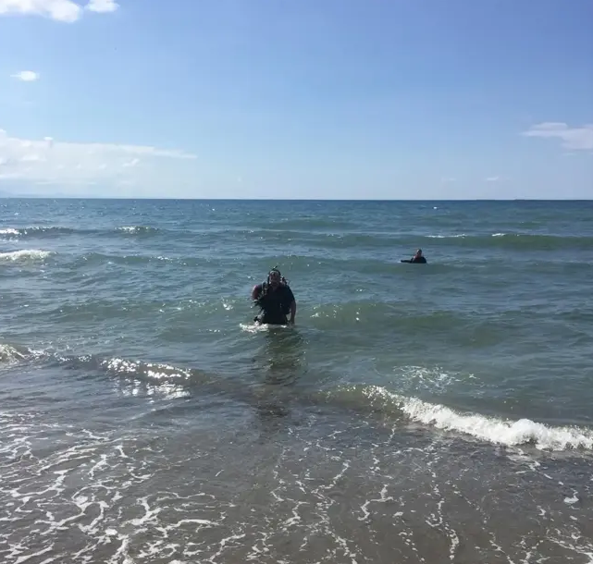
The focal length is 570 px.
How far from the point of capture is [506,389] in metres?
9.69

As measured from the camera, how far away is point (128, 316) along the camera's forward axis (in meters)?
15.3

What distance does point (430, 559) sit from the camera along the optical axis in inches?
196

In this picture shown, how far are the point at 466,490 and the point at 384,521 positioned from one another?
1.19 meters

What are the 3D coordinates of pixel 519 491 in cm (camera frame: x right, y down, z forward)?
(243, 228, 620)

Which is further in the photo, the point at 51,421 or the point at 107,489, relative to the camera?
the point at 51,421

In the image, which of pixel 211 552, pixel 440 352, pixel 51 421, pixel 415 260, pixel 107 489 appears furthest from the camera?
pixel 415 260

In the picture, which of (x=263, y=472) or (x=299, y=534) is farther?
(x=263, y=472)

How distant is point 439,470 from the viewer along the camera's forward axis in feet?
21.8

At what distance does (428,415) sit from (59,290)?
1464 centimetres

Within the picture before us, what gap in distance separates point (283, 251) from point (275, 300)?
61.6 ft

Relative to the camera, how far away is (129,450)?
6.96 metres

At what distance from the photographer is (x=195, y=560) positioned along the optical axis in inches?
192

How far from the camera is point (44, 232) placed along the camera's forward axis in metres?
44.3

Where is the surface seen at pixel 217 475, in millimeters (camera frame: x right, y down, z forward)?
(-883, 2177, 6384)

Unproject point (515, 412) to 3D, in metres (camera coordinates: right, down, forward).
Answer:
(3.36, 2.00, 8.71)

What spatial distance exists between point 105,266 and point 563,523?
2240 cm

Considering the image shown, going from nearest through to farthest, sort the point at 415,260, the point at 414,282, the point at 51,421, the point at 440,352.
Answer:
the point at 51,421, the point at 440,352, the point at 414,282, the point at 415,260

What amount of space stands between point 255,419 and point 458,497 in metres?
3.12

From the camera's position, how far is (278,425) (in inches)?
311

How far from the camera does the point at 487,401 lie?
30.0 feet

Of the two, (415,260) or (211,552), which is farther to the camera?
(415,260)

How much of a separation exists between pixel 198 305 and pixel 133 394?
744 centimetres
